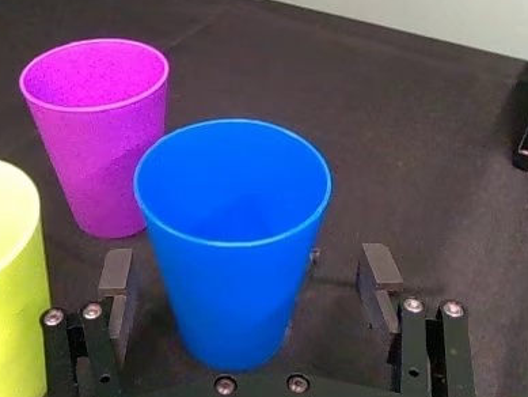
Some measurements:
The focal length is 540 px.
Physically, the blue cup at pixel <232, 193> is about 0.085 meters in length.
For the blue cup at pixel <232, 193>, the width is 0.055 meters.
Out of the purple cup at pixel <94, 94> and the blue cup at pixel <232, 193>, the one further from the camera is the purple cup.
